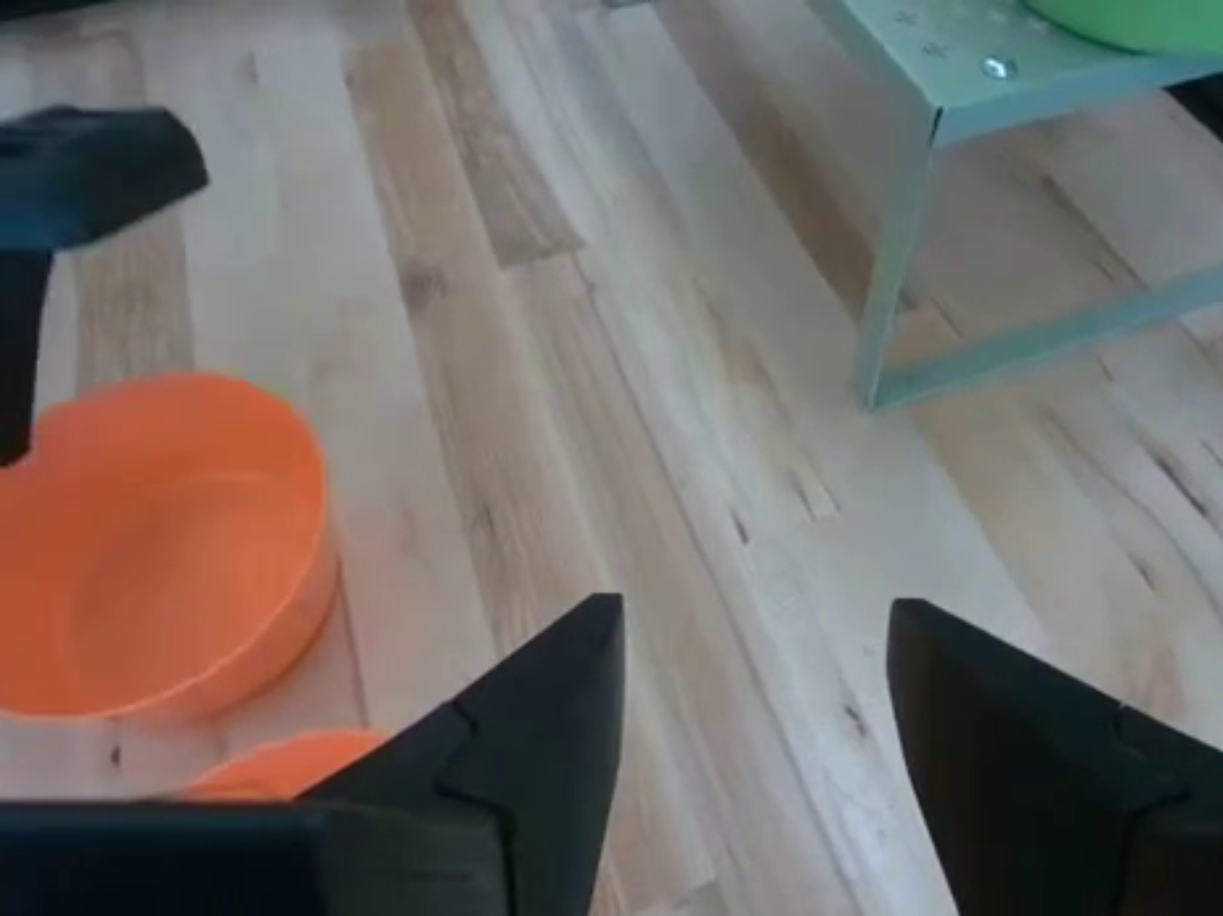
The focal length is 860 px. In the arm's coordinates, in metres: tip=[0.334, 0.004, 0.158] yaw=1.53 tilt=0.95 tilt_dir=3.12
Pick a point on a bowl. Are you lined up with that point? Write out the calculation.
Bowl: pixel (128, 559)
Where the gripper would land, going straight down: (721, 875)
Error right in the picture: about -0.205 m
Error up in the picture: about 0.099 m
Picture right, in the arm's axes = (cos(yaw), sin(yaw)) = (cos(1.53), sin(1.53)) = (0.041, 0.999)
Picture up, in the arm's axes = (-sin(yaw), cos(yaw)) = (-0.999, 0.041)
Move = error right * picture right + error up * picture up = -0.205 * (0.041, 0.999) + 0.099 * (-0.999, 0.041) = (-0.107, -0.201) m
Target = tip + move = (0.334, 0.004) + (-0.107, -0.201) = (0.227, -0.197) m
Distance to move = sqrt((-0.107)^2 + (-0.201)^2) = 0.228 m
Lined up (within 0.02 m)? 0.228 >= 0.02, so no
